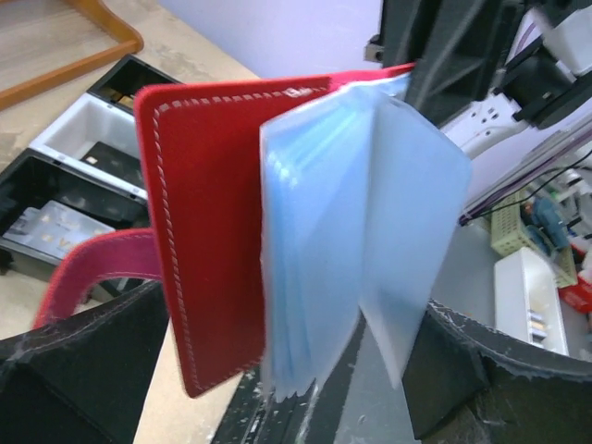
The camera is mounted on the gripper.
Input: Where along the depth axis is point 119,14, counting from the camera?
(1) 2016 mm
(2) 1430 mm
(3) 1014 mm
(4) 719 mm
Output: 4
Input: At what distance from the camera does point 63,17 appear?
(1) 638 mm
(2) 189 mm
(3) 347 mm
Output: 1
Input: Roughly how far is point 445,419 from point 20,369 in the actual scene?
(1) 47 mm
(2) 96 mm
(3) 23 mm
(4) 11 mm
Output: 2
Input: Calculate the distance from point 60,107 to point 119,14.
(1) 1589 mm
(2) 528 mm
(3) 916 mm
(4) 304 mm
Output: 4
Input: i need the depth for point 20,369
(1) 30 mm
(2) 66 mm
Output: 2
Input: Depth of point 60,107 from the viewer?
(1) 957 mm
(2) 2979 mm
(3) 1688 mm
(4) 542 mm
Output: 4
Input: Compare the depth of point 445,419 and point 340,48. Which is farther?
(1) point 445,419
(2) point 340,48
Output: 2
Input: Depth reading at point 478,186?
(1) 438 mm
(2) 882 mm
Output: 2
